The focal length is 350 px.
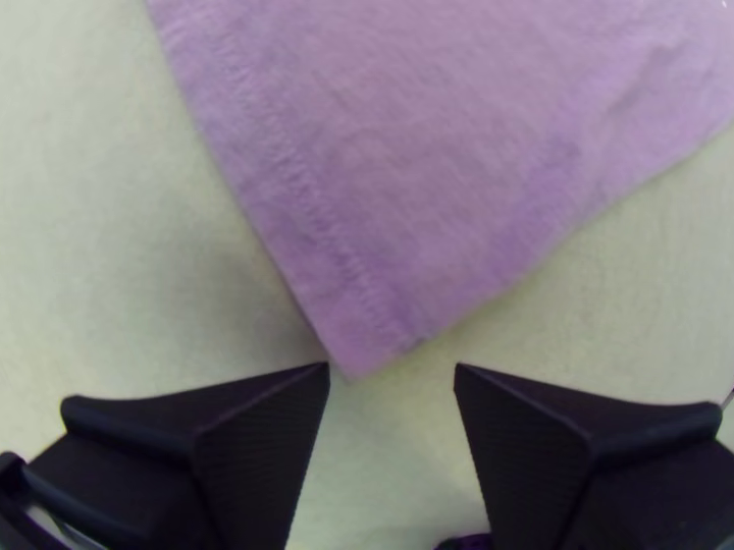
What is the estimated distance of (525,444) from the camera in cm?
5.8

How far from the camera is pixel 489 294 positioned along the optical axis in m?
0.125

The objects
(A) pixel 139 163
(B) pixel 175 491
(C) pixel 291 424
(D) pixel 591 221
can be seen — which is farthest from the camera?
(D) pixel 591 221

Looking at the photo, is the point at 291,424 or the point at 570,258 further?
the point at 570,258

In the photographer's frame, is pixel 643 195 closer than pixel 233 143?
No

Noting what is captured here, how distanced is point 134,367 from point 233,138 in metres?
0.094

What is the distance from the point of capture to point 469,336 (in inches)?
5.03

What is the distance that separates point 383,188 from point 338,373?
66mm

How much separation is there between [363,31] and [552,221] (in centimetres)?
9.9

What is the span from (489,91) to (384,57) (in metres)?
0.039

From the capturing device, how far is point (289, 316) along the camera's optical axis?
0.116 metres

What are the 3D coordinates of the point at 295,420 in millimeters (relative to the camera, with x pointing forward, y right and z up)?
(79, -18, -35)

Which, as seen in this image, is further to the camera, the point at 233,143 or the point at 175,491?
the point at 233,143

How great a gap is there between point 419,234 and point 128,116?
113 millimetres

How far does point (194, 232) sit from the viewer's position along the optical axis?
0.351 ft

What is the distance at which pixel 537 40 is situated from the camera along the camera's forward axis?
106 millimetres

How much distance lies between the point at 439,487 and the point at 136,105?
20.5 centimetres

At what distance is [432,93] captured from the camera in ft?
0.350

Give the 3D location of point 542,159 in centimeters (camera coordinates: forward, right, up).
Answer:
(11.7, 6.6, 4.5)

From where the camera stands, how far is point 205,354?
0.379 ft

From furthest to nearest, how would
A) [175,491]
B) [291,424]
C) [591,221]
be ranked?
[591,221] → [291,424] → [175,491]

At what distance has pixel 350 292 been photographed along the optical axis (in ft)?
0.383

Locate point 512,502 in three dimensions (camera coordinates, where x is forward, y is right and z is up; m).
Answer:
(0.061, 0.031, -0.050)
